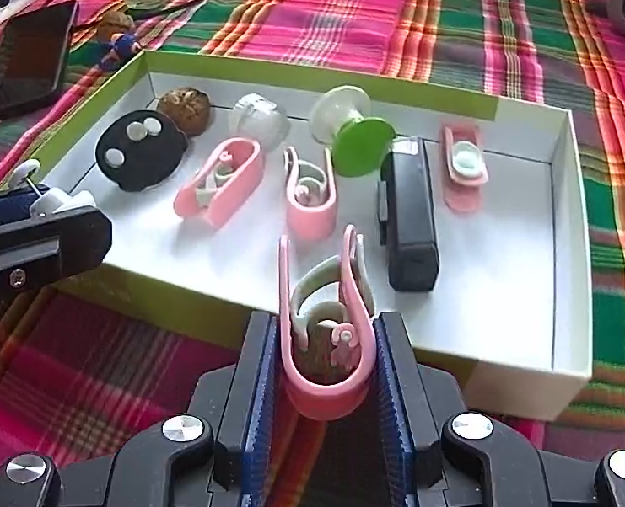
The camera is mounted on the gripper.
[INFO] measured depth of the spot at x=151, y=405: 18.0 centimetres
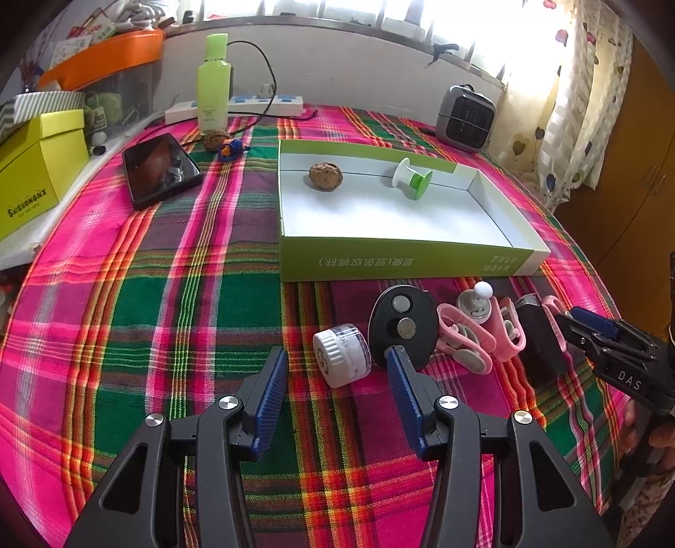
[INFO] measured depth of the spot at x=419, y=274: 17.1 centimetres
